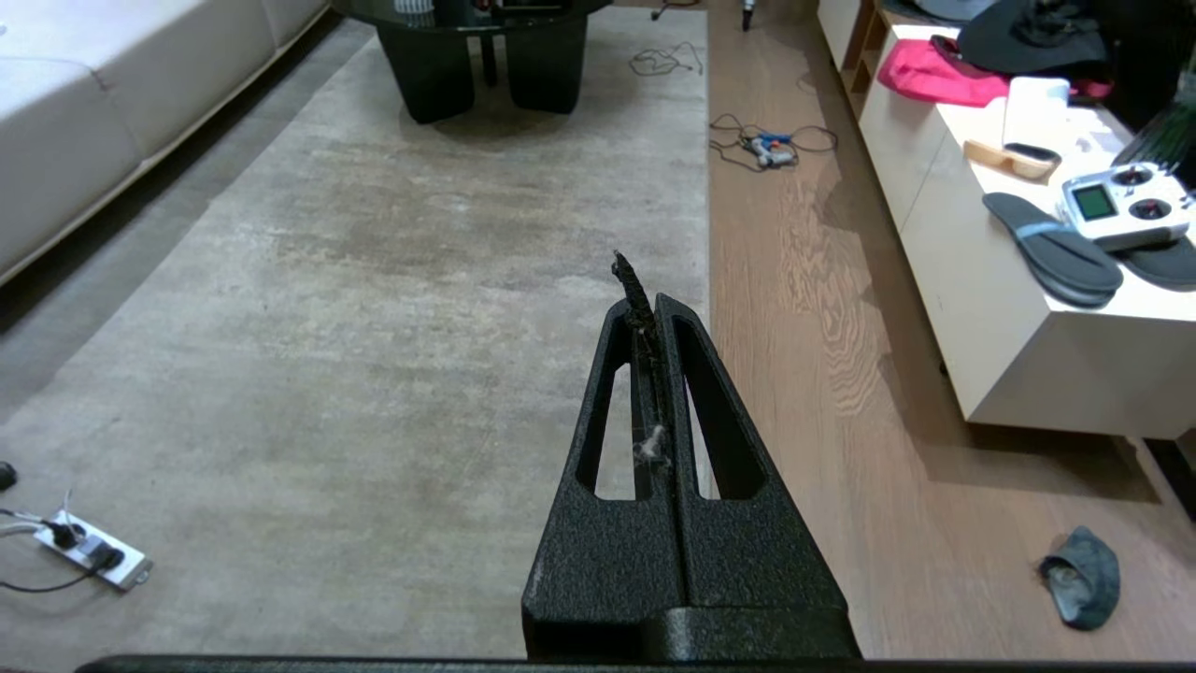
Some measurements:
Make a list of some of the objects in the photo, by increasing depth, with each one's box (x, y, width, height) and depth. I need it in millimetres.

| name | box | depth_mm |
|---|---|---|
| gray flip-flop | [982, 193, 141, 115] | 939 |
| white remote controller | [1059, 163, 137, 88] | 988 |
| gray flip-flop | [1039, 526, 81, 105] | 991 |
| white cabinet | [860, 83, 336, 356] | 1003 |
| white power strip | [34, 510, 118, 81] | 1009 |
| gray rug | [0, 8, 707, 663] | 1254 |
| pink cloth bag | [876, 39, 133, 68] | 1433 |
| black hat | [958, 0, 150, 75] | 1460 |
| white sofa | [0, 0, 327, 284] | 1463 |
| black round table | [332, 0, 279, 123] | 1857 |
| blue tool with cable | [708, 113, 130, 60] | 1978 |

